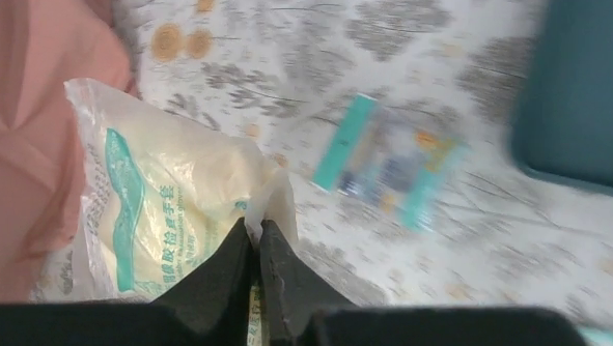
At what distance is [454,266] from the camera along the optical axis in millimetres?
317

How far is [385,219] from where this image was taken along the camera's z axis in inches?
13.22

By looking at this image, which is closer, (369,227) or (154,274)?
(154,274)

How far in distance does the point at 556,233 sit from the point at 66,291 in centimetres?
45.6

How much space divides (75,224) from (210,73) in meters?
0.22

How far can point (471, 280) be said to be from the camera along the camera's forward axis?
0.31 m

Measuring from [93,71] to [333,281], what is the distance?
0.986 ft

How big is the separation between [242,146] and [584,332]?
9.87 inches

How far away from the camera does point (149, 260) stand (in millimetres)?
162

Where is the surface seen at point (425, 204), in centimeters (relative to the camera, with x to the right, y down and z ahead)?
(8.1, 2.2, 32.0)

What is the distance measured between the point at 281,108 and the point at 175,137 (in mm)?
226

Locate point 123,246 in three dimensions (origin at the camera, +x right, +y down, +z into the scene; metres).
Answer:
(-0.070, 0.028, 0.164)

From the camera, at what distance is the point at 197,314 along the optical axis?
0.07 metres

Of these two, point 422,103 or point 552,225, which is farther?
point 422,103

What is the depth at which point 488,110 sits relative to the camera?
316 millimetres

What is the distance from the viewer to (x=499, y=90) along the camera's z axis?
1.033ft

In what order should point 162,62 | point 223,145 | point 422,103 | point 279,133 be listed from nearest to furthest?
point 223,145 → point 422,103 → point 279,133 → point 162,62

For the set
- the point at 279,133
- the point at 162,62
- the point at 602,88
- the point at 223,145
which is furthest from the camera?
the point at 162,62

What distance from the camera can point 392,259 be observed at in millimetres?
334

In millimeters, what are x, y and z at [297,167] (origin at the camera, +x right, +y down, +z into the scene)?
(-9, -5, 367)

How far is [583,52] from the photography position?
0.972 ft

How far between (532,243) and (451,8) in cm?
17.0

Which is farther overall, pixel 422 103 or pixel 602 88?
pixel 422 103
